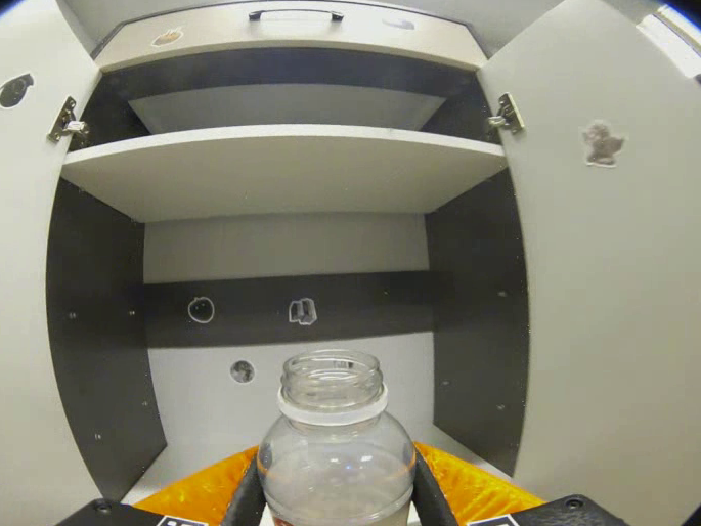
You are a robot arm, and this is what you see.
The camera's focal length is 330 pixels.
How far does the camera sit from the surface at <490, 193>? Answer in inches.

14.9

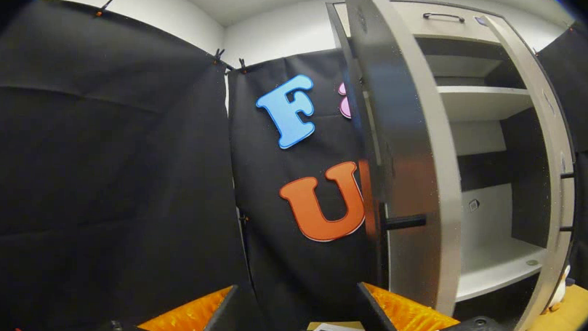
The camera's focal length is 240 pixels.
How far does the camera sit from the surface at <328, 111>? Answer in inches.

39.0

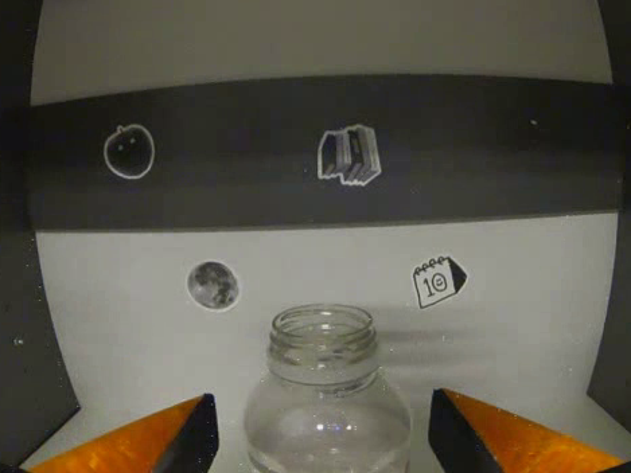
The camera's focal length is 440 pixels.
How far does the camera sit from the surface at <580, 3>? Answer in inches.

10.2

